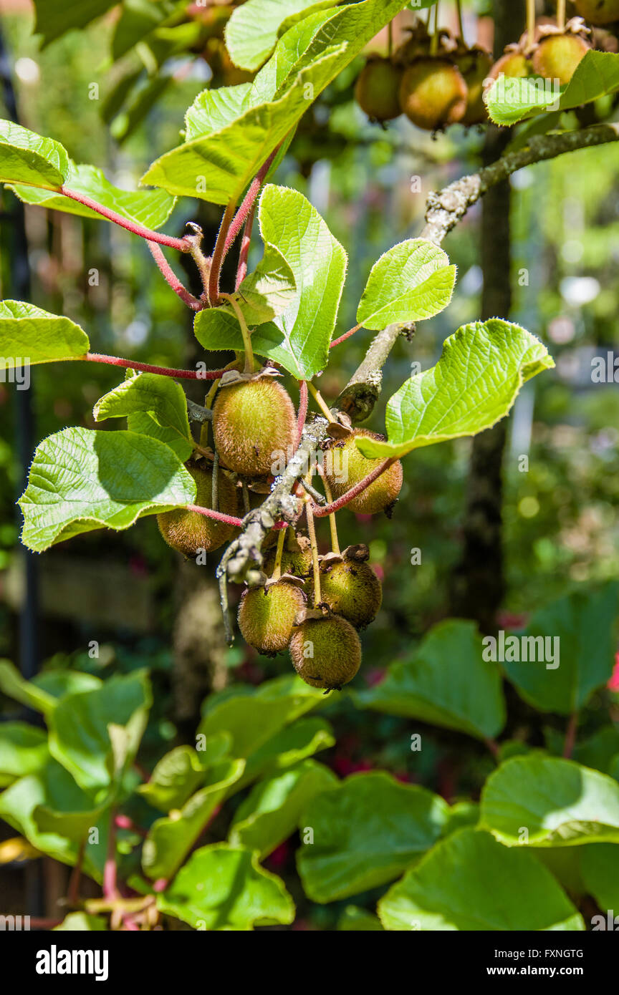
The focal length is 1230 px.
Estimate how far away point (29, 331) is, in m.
0.602
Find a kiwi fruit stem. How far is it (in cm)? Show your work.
Position in the image: (314, 552)
Endpoints: (309, 497), (319, 604)
Span in pixels = √((319 - 309)² + (604 - 497)²) = 107 px
True span ≈ 5.5 cm
Depth = focal length × true span / span in pixels = 1230 × 5.5 / 107 = 63.2 cm
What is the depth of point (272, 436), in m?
0.613
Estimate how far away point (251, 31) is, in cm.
71.5
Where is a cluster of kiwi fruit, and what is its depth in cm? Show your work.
Position in the image: (291, 557)
Endpoints: (238, 378), (339, 688)
Span in pixels = √((339 - 238)² + (688 - 378)²) = 326 px
True span ≈ 16.8 cm
Depth = focal length × true span / span in pixels = 1230 × 16.8 / 326 = 63.4 cm
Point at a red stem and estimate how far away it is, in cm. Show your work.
Position in the image: (153, 368)
Endpoints: (79, 356), (221, 376)
Span in pixels = √((221 - 79)² + (376 - 356)²) = 143 px
True span ≈ 7.2 cm
Depth = focal length × true span / span in pixels = 1230 × 7.2 / 143 = 61.9 cm
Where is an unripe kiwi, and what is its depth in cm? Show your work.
Position in the image: (253, 425)
Endpoints: (244, 474), (262, 377)
Span in pixels = √((262 - 244)² + (474 - 377)²) = 99 px
True span ≈ 4.9 cm
Depth = focal length × true span / span in pixels = 1230 × 4.9 / 99 = 60.9 cm
